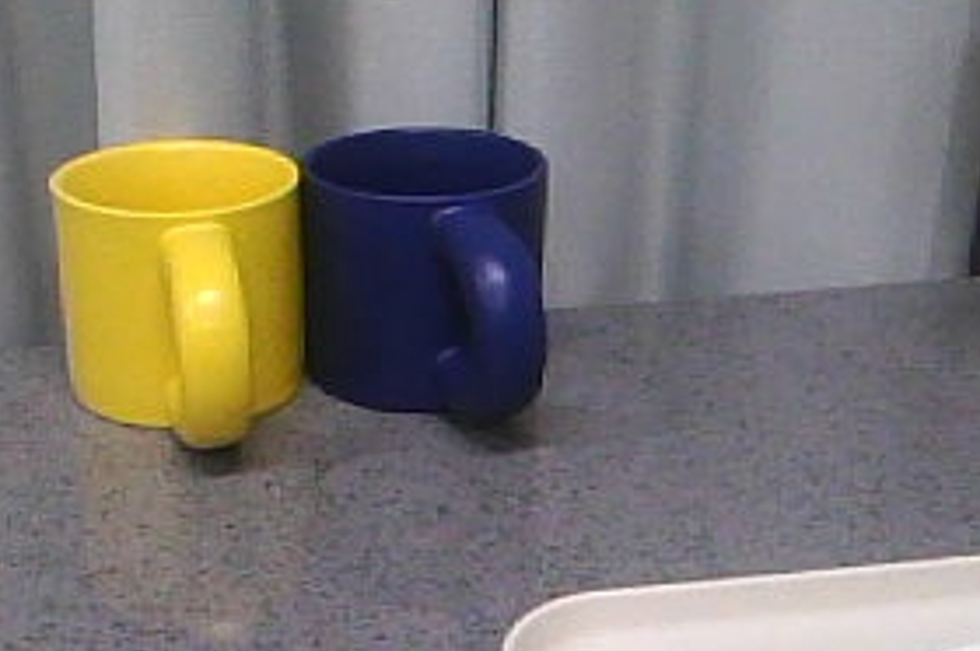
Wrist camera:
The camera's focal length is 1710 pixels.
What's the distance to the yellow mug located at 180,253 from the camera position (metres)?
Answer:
0.562 metres
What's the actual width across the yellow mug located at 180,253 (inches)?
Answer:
3.3 inches
